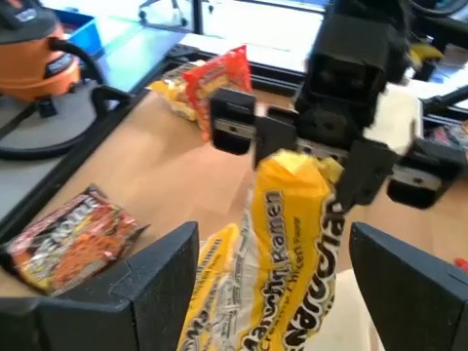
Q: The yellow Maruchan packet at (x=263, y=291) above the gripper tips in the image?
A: No.
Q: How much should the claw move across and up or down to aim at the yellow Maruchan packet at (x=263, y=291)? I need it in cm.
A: Left: 0.0 centimetres, then down: 5.0 centimetres.
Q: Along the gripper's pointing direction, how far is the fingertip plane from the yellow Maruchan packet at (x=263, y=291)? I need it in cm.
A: 3.1 centimetres.
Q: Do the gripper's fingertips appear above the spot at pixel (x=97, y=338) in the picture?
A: Yes.
